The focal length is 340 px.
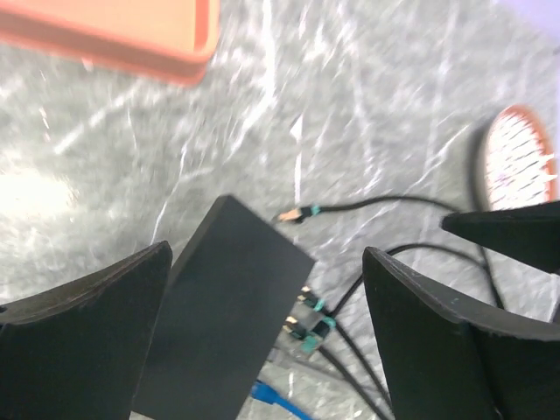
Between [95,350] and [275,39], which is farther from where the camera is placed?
[275,39]

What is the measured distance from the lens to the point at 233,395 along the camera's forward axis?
25.5cm

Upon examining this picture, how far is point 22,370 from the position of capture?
65 mm

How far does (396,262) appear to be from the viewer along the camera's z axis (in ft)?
0.389

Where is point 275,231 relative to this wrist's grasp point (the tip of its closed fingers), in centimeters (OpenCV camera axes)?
(0.3, -0.2, 13.1)

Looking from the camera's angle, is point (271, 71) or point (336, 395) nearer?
point (271, 71)

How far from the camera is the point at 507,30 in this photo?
556 mm

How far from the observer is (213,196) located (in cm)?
28.1

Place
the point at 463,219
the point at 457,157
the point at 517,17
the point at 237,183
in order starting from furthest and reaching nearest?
the point at 517,17, the point at 457,157, the point at 237,183, the point at 463,219

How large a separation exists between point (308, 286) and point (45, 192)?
22.5cm

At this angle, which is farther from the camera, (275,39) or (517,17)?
(517,17)

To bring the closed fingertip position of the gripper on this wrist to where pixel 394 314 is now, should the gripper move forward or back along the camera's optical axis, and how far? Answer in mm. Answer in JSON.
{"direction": "back", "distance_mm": 42}

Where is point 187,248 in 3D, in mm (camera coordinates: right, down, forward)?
(-68, 27, 254)

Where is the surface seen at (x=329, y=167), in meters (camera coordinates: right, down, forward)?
(0.051, -0.045, 0.345)

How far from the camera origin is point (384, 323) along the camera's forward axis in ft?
0.384

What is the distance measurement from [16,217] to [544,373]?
0.261 m

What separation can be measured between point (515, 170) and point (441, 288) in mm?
548

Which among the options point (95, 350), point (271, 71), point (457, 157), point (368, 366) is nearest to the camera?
point (95, 350)

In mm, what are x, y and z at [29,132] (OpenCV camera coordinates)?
(-160, -51, 217)

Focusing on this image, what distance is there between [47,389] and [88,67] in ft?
0.753

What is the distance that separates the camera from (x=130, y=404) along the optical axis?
0.113 meters

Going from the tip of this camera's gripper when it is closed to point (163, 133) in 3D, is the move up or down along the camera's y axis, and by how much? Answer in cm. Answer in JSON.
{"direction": "up", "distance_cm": 7.8}

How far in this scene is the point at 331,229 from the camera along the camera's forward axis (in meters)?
0.343

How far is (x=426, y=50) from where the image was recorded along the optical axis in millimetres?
438

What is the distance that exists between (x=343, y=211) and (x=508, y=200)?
328mm

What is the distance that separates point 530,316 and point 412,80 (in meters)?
0.438

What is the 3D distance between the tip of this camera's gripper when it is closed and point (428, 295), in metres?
0.075
